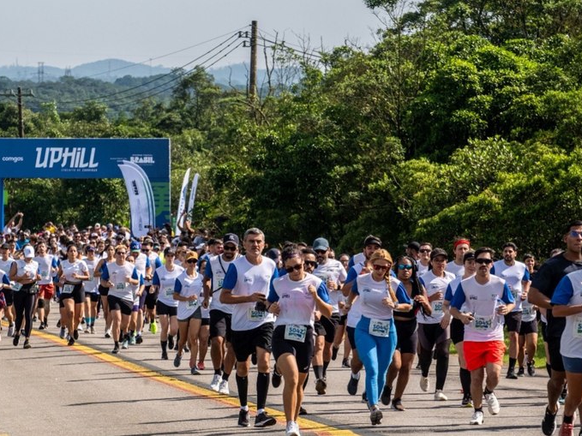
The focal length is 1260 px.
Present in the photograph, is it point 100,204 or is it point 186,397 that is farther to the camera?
point 100,204

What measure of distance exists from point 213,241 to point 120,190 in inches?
1779

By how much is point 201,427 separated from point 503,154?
53.5 feet

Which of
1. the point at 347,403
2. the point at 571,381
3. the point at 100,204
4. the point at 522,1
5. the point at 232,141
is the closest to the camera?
the point at 571,381

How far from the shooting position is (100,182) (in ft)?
201

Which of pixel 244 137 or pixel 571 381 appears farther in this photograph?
pixel 244 137

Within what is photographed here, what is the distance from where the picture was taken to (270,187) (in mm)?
36526

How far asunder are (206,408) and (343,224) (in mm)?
22362

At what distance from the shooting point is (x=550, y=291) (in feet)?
35.7

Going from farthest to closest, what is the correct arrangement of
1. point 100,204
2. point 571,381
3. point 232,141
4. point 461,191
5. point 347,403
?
point 100,204
point 232,141
point 461,191
point 347,403
point 571,381

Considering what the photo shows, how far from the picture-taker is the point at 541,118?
1202 inches

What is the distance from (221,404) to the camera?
14.0 metres

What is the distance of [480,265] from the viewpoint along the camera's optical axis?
42.2ft

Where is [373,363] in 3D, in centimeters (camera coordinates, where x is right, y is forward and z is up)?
(80, 1230, -142)

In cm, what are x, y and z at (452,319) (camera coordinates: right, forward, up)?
(183, 1442, -116)

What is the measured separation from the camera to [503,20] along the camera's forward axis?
1650 inches

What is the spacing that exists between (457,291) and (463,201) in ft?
45.5

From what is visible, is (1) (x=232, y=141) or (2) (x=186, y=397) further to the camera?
(1) (x=232, y=141)

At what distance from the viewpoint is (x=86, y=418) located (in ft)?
43.5

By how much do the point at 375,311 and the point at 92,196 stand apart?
50599 mm

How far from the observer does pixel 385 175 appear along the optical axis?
32.0 meters

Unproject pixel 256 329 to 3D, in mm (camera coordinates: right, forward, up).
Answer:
(-342, 12605, -1111)

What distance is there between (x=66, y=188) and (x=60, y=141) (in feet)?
59.1
